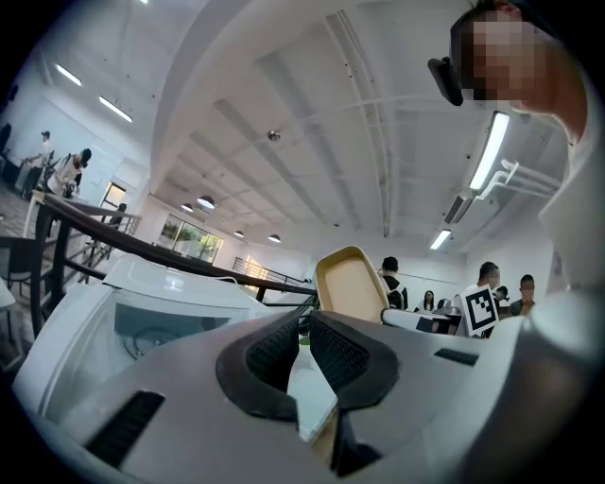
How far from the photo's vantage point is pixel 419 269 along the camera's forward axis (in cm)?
410.1

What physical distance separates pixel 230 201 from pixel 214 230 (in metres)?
1.679

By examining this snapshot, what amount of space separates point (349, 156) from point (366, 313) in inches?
127.24

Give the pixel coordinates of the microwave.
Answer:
(142, 303)

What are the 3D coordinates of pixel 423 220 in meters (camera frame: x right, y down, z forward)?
(3.469, -0.608, 3.399)

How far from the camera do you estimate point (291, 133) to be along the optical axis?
8.482 ft

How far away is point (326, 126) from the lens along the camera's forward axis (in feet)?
7.131

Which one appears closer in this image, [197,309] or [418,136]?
[197,309]

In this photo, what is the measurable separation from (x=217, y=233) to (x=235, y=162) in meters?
3.922

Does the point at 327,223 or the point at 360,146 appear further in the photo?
the point at 327,223

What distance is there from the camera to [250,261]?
22.898 feet

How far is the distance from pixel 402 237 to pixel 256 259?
6561 mm

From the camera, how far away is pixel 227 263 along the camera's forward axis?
658.9 centimetres

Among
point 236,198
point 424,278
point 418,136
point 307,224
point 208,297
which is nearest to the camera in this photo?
point 208,297

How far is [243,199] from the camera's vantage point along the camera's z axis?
5.803 m

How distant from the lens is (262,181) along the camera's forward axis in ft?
15.246

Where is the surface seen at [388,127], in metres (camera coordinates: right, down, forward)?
(1.224, -1.677, 1.569)

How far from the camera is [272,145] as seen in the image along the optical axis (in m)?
3.052

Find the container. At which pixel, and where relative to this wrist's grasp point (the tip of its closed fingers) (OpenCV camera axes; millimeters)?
(352, 283), offset (93, 35, 177)
